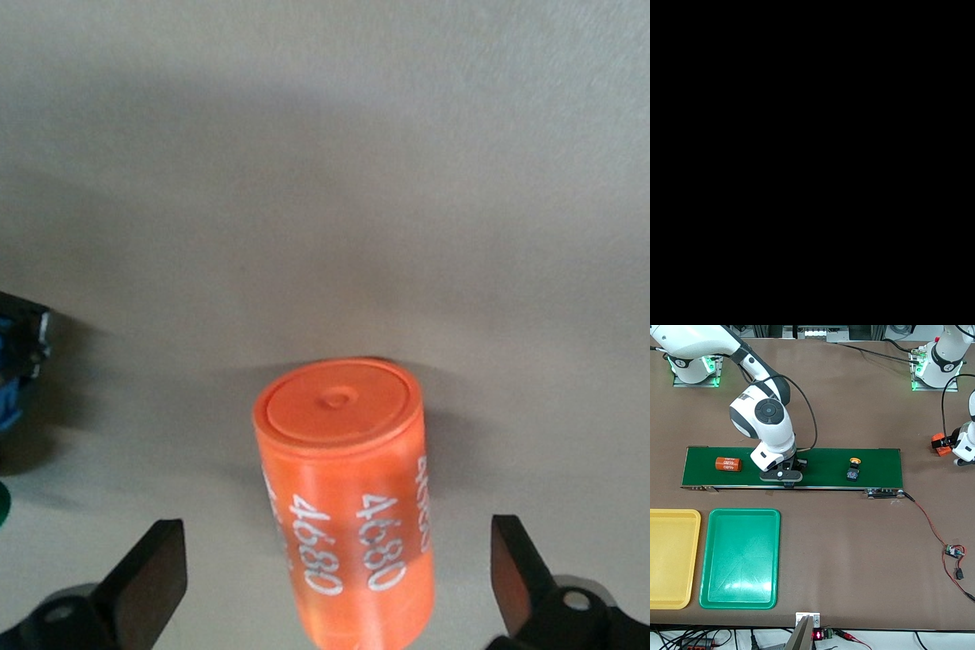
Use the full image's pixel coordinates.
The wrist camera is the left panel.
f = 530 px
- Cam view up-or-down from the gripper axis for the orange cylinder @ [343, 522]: up
